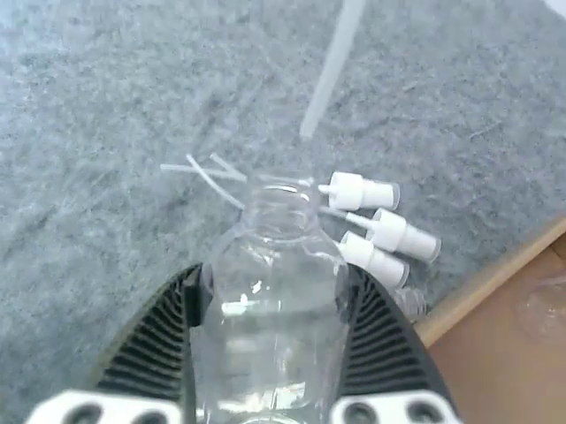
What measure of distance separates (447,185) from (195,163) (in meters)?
0.17

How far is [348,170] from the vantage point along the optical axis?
0.27m

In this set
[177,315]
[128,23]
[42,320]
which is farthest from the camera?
[128,23]

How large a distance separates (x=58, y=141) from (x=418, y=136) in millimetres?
244

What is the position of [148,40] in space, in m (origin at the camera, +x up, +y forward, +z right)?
(0.127, 0.294, -0.105)

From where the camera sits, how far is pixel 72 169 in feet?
0.82

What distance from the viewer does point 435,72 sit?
12.45 inches

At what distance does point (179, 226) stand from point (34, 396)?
113mm

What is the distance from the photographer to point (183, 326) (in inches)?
4.07

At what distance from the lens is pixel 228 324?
4.90 inches

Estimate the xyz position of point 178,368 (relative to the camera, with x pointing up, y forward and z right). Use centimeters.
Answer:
(-3.5, 8.9, -2.5)

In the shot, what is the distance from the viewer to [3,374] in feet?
0.67

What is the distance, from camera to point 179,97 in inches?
10.93

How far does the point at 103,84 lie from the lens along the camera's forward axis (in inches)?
10.86

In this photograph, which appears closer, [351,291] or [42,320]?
[351,291]

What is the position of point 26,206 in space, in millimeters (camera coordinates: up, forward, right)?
(4, 239, -158)

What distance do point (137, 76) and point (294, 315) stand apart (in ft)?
0.75

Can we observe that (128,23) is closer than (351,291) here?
No

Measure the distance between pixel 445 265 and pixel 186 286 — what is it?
18.7 cm

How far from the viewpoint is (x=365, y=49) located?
1.046 feet

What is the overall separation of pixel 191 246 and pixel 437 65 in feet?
0.78

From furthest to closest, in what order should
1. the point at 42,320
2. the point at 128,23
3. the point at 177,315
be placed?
the point at 128,23
the point at 42,320
the point at 177,315

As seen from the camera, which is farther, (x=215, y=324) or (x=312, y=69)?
(x=312, y=69)
